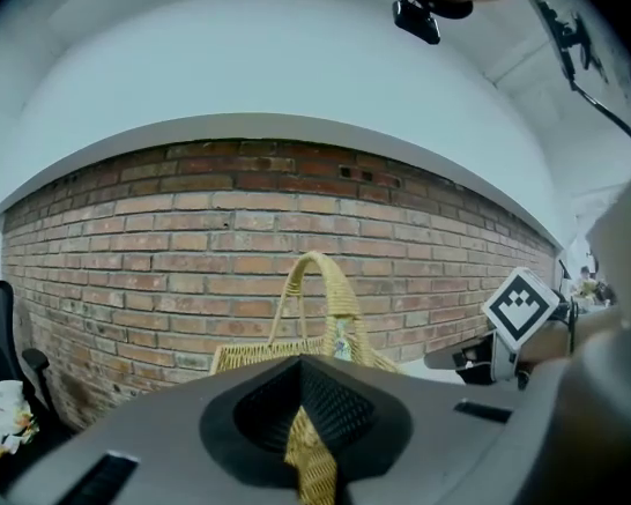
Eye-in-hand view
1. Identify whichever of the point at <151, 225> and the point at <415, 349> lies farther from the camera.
point at <415, 349>
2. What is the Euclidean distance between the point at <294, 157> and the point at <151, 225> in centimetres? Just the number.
46.4
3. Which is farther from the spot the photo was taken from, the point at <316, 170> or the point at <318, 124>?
point at <316, 170>
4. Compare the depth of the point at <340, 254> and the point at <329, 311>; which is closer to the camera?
point at <329, 311>
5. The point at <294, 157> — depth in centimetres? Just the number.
49.3
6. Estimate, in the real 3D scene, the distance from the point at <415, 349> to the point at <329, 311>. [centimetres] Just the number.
64.2
